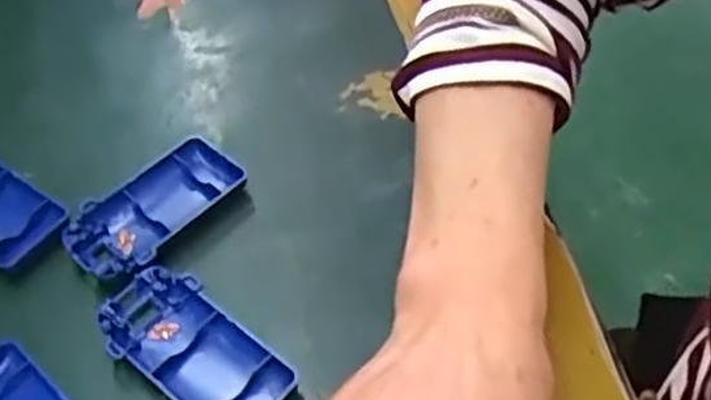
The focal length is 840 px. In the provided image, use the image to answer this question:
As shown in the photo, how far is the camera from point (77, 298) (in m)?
0.407

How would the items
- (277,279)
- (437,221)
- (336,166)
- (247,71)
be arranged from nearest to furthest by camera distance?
(437,221) < (277,279) < (336,166) < (247,71)

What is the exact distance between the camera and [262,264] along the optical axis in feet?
1.336

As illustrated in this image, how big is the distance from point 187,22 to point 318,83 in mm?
108

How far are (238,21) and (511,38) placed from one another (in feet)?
0.792

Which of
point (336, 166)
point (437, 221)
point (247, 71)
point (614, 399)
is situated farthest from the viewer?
point (247, 71)

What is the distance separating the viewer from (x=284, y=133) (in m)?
0.464

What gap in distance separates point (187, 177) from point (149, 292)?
0.079m

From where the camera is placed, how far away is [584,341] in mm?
376

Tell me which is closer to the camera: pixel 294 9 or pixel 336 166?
pixel 336 166

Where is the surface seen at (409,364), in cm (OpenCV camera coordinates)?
(1.8, 5.4, 28.1)

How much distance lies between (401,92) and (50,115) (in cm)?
25.4

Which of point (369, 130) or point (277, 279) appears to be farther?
point (369, 130)

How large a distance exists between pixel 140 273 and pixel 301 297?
0.078 meters

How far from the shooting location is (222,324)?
0.377m

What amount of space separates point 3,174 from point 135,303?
0.119m

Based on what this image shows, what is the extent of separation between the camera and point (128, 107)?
0.495m

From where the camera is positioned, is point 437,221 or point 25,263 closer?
point 437,221

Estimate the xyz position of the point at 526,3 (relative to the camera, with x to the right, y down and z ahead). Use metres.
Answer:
(0.067, -0.079, 0.344)

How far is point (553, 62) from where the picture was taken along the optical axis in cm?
34.0

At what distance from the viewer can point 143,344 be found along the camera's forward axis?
1.234ft

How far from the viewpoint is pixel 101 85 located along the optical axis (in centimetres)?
50.6

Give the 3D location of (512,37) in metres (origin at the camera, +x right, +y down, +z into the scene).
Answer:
(0.061, -0.064, 0.337)
